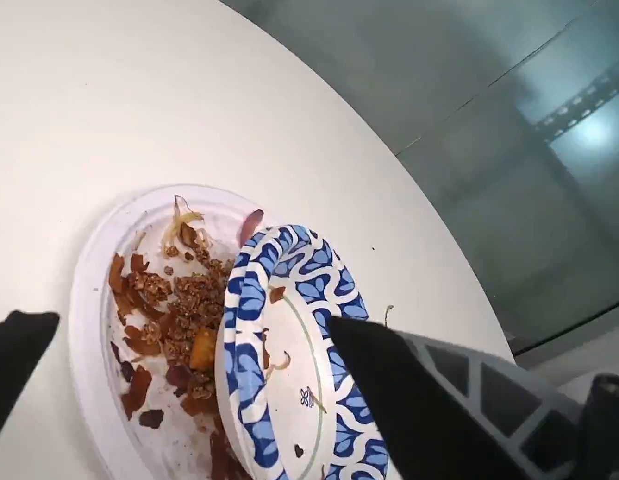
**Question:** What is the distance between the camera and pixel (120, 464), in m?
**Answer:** 0.19 m

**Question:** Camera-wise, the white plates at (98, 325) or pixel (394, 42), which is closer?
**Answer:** the white plates at (98, 325)

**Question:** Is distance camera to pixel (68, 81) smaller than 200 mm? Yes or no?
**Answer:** no

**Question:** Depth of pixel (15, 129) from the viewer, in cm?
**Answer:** 25 cm

